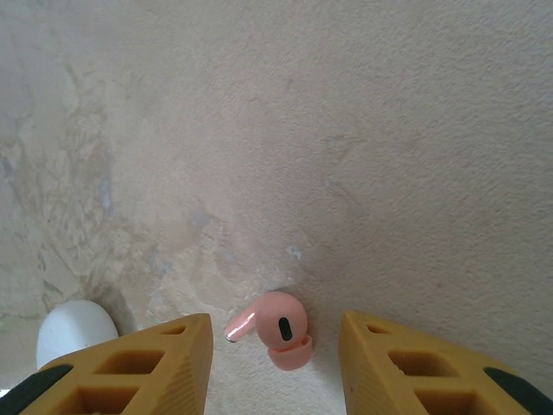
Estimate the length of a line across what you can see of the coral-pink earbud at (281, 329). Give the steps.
Physical span ~ 2.4 cm
Endpoints: (245, 310), (312, 346)
Span in the image = sqrt((312 - 245)**2 + (346 - 310)**2) = 76 px
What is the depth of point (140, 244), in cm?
15.1
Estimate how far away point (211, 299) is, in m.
0.127
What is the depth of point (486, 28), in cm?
8.0
